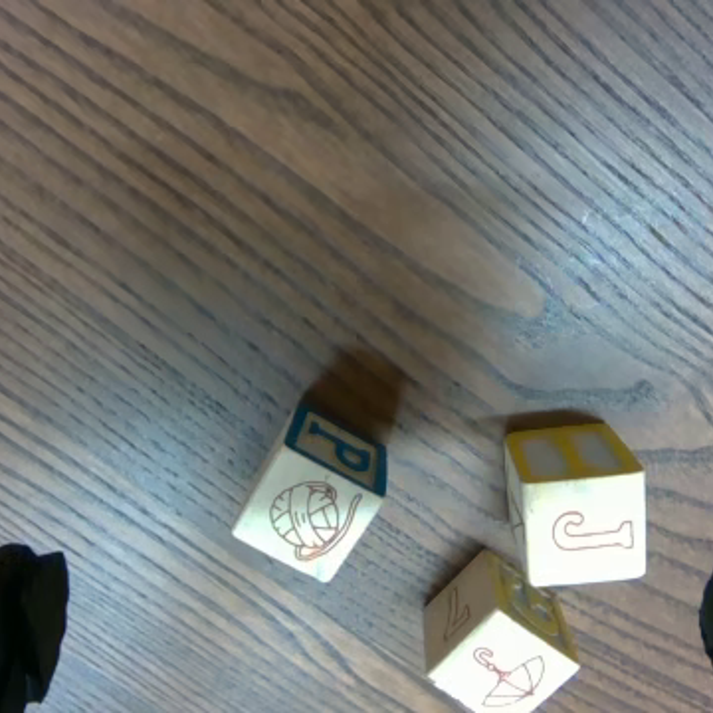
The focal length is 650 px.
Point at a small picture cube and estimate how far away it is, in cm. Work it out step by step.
Location: (319, 492)
Opposite edges: (281, 561), (349, 431)
Size in the image = √((349 - 281)² + (561 - 431)²) = 147 px
Real size ≈ 3.9 cm
Distance from the camera = focal length · real size / size in the image = 650 · 3.9 / 147 = 17.2 cm
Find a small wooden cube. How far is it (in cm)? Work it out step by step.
Location: (575, 472)
Opposite edges: (571, 426), (584, 584)
Size in the image = √((584 - 571)² + (584 - 426)²) = 159 px
Real size ≈ 4.2 cm
Distance from the camera = focal length · real size / size in the image = 650 · 4.2 / 159 = 17.2 cm
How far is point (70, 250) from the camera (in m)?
0.178
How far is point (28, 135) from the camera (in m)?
0.169
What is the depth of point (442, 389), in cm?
18.4
